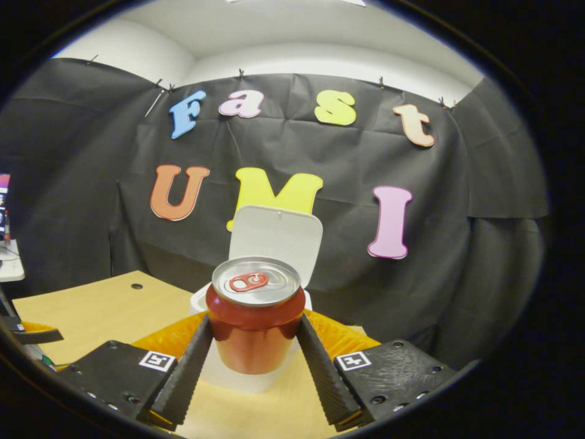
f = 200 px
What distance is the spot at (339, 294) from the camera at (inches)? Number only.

27.7

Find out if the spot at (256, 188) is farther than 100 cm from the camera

Nope

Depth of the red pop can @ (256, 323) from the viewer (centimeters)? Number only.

8.6

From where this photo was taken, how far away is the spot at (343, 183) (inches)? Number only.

29.1

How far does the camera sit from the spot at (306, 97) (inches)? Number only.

31.4

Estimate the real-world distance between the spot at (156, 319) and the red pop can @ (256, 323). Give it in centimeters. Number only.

66.8

